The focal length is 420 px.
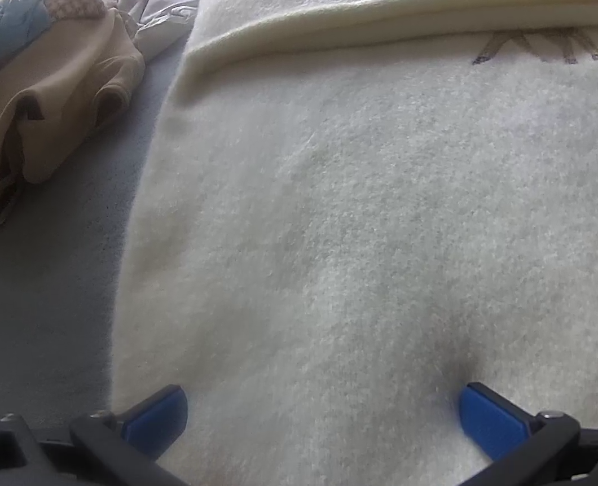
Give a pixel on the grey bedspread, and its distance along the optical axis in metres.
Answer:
(10, 311), 0.253 metres

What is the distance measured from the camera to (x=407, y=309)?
0.161 m

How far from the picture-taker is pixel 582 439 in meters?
0.076

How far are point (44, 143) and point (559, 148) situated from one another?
366 mm

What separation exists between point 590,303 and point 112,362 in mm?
212

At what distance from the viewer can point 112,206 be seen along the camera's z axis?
26.9 centimetres

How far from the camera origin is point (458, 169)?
188mm

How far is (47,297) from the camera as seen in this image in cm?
24.5

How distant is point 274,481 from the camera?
139mm

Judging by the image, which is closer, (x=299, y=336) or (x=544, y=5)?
(x=299, y=336)

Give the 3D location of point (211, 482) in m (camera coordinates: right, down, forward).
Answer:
(-0.036, 0.093, 0.145)

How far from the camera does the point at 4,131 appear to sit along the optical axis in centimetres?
28.3

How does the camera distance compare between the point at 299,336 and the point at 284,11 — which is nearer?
the point at 299,336

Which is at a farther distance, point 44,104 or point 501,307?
point 44,104

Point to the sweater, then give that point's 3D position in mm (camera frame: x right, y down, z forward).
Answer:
(433, 198), at (60, -21, 184)

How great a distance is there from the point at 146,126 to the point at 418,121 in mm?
209

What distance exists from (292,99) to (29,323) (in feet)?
0.737

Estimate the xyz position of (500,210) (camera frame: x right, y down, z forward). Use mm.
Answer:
(87, -16, 170)

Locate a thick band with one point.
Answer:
[422, 1]

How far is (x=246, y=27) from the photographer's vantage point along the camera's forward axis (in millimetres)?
277
